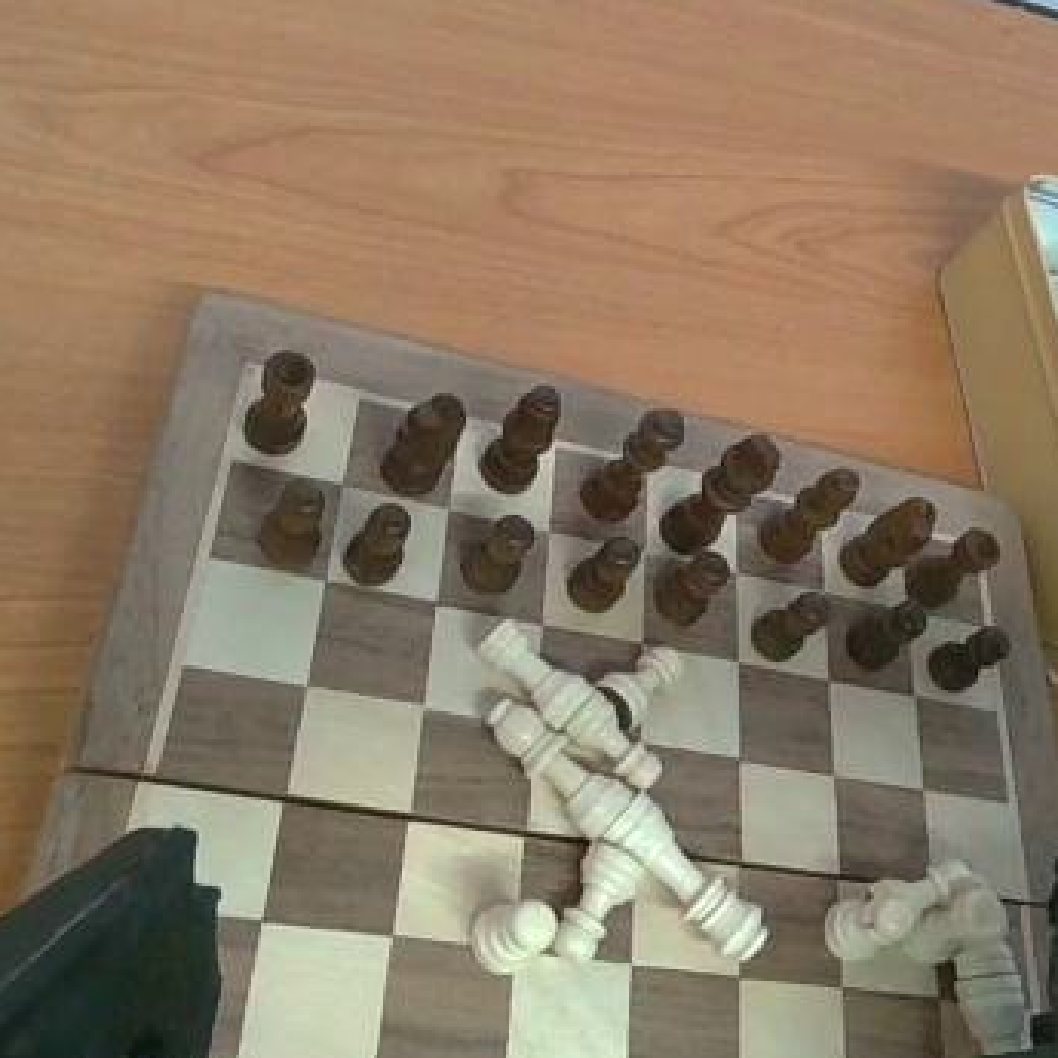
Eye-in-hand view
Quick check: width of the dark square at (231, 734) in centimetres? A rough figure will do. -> 3 cm.
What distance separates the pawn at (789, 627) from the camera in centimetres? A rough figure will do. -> 35 cm.
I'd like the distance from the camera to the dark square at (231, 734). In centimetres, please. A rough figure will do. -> 29 cm.
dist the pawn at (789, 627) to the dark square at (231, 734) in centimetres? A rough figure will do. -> 16 cm.
